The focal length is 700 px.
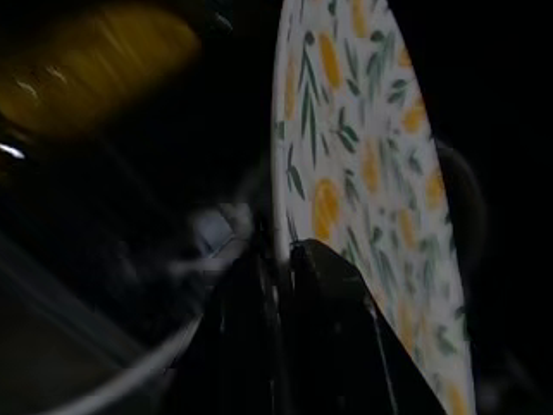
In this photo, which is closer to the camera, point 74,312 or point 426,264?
point 426,264

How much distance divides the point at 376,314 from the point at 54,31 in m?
0.365

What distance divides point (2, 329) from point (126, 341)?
11.5 centimetres

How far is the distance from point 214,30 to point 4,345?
0.258 meters

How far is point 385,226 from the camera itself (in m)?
0.205

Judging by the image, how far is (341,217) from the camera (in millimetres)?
167

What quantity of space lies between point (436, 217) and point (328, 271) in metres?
0.198

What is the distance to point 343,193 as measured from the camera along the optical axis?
0.560ft

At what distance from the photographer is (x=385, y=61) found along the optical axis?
206 millimetres

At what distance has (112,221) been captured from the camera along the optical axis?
1.867ft

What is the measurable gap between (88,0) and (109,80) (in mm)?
52

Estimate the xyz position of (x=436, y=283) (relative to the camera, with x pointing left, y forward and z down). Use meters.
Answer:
(-0.054, 0.244, 0.025)

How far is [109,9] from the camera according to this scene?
1.330 feet

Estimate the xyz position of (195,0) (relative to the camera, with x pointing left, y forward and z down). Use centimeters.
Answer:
(4.8, 40.7, -12.2)

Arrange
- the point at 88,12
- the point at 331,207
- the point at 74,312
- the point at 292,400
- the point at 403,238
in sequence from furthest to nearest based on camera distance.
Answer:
the point at 74,312
the point at 88,12
the point at 403,238
the point at 331,207
the point at 292,400

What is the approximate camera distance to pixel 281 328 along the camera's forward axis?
9.4cm

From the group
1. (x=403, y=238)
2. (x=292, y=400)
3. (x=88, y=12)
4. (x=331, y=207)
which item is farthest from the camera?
(x=88, y=12)

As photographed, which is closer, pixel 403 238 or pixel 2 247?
pixel 403 238

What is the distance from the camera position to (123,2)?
1.322ft

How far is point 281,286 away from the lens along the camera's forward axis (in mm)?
99

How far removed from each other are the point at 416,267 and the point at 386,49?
0.228 ft

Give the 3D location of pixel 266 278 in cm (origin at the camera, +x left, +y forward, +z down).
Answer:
(0.1, 9.7, 1.0)

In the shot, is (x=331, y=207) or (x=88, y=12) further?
(x=88, y=12)
